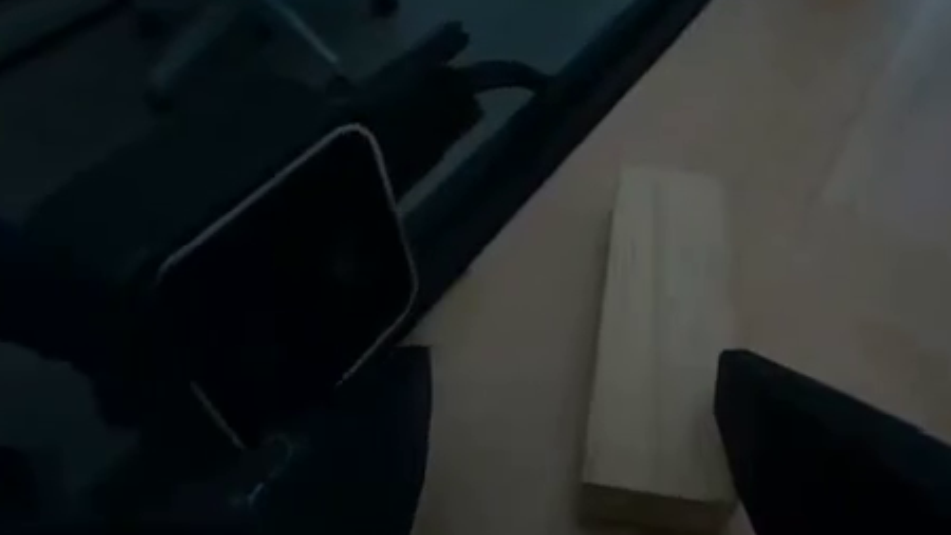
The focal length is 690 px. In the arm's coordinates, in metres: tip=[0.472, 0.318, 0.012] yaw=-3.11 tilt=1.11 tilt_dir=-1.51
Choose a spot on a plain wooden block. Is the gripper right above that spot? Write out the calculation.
Plain wooden block: pixel (656, 343)
Going straight down, the gripper lands at: (582, 396)
Gap right in the picture ~ 0.013 m
Gap up in the picture ~ 0.011 m
Picture right, in the arm's axes = (cos(yaw), sin(yaw)) = (cos(-3.11), sin(-3.11)) = (-1.000, -0.032)
Picture up, in the arm's axes = (-sin(yaw), cos(yaw)) = (0.032, -1.000)
Move = gap right * picture right + gap up * picture up = 0.013 * (-1.000, -0.032) + 0.011 * (0.032, -1.000) = (-0.013, -0.011) m
Target = tip + move = (0.472, 0.318) + (-0.013, -0.011) = (0.459, 0.307) m
Length of the move = sqrt((-0.013)**2 + (-0.011)**2) = 0.017 m
Lined up (within 0.02 m)? 0.017 < 0.02, so yes
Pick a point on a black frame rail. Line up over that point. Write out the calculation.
Black frame rail: pixel (563, 85)
Going straight down, the gripper lands at: (582, 396)
Gap right in the picture ~ 0.001 m
Gap up in the picture ~ 0.104 m
Picture right, in the arm's axes = (cos(yaw), sin(yaw)) = (cos(-3.11), sin(-3.11)) = (-1.000, -0.032)
Picture up, in the arm's axes = (-sin(yaw), cos(yaw)) = (0.032, -1.000)
Move = gap right * picture right + gap up * picture up = 0.001 * (-1.000, -0.032) + 0.104 * (0.032, -1.000) = (0.002, -0.104) m
Target = tip + move = (0.472, 0.318) + (0.002, -0.104) = (0.474, 0.214) m
Length of the move = sqrt(0.002**2 + (-0.104)**2) = 0.104 m
Lined up before the move (within 0.02 m)? 0.104 >= 0.02, so no
